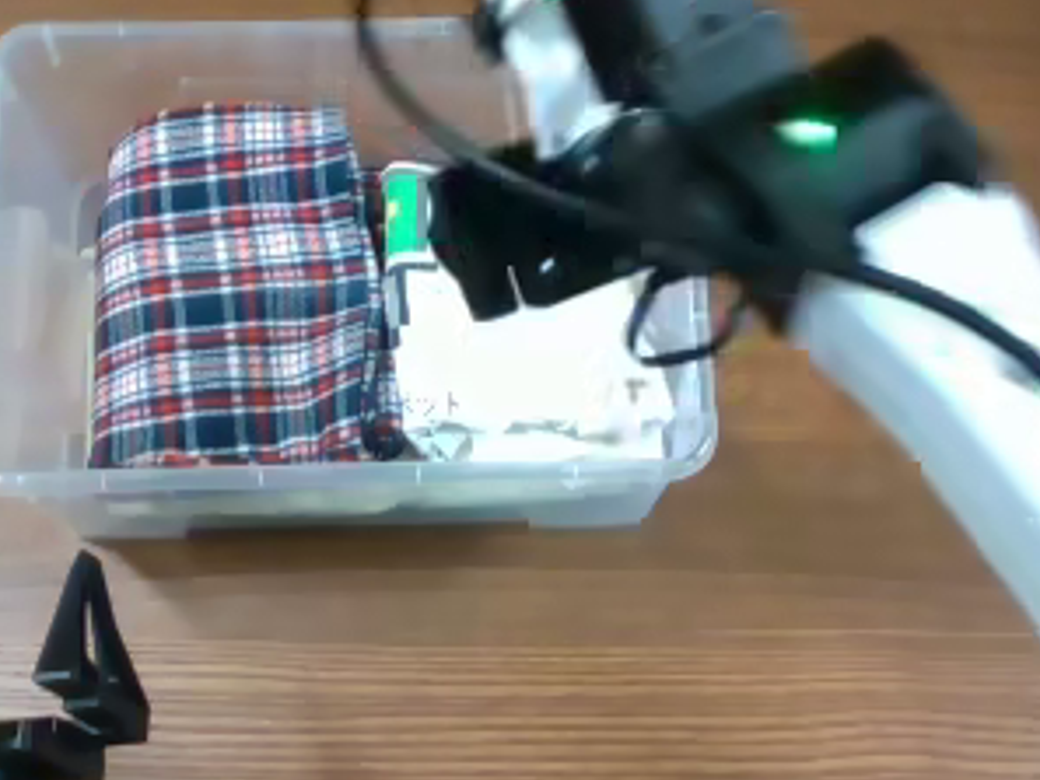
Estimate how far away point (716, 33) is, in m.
0.515
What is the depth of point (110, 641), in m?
0.731
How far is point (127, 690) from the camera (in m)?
0.724
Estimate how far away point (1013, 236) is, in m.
0.463
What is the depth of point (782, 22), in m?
0.520
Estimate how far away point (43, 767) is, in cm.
70.1
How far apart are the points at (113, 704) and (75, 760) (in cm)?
3.0
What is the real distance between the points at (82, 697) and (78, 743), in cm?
3.0
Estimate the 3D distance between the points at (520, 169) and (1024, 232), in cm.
22.3
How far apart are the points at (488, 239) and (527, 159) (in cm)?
3.8
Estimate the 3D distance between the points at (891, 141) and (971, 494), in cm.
10.7
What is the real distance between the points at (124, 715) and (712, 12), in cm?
39.2
